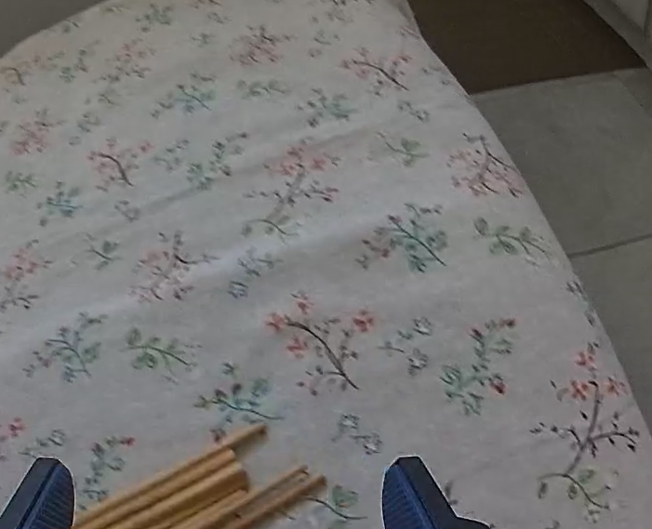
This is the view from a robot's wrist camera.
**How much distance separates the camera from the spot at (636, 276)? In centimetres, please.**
63.9 centimetres from the camera.

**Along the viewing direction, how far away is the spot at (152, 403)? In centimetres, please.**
Estimated at 28.0 centimetres.

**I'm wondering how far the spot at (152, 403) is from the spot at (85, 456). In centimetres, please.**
It's about 4.7 centimetres.

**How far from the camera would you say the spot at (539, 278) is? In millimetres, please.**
Maybe 289 millimetres.

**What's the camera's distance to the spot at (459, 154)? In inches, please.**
The depth is 13.6 inches.

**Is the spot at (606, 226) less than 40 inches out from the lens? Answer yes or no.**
yes

